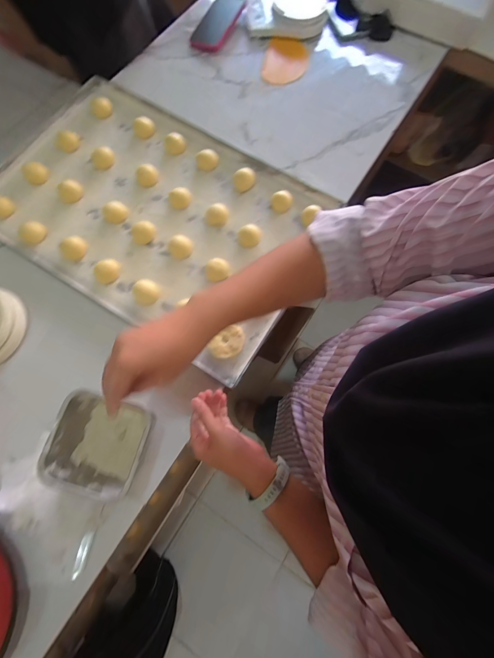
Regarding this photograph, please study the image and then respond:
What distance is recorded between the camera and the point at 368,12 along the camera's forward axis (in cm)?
68.5

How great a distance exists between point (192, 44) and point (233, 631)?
6.260 feet

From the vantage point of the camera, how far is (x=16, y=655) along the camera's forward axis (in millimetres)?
358

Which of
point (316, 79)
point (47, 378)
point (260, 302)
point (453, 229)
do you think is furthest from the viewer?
point (316, 79)

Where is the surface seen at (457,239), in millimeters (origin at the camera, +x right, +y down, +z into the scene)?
(163, -71, 223)

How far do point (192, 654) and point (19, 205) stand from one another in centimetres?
149.5

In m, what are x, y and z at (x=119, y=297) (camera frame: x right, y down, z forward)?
(-0.229, -0.058, 0.488)

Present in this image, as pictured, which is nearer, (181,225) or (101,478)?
(101,478)

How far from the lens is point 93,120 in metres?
0.577

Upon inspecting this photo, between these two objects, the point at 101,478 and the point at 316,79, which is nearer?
the point at 101,478

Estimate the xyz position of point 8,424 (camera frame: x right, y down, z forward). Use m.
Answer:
(-0.379, 0.149, 0.433)

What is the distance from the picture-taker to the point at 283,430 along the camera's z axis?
0.584 m

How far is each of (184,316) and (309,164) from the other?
47.8cm

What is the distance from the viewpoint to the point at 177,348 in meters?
0.265

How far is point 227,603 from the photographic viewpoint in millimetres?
1172

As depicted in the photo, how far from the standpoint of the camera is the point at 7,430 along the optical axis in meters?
0.431

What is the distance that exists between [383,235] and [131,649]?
3.801 feet

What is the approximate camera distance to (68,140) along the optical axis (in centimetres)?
54.5

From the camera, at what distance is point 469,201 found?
0.217 m

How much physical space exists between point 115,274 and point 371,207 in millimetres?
414

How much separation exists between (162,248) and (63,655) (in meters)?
0.776

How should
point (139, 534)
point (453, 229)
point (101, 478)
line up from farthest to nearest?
point (139, 534), point (101, 478), point (453, 229)

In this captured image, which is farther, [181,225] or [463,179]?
[181,225]
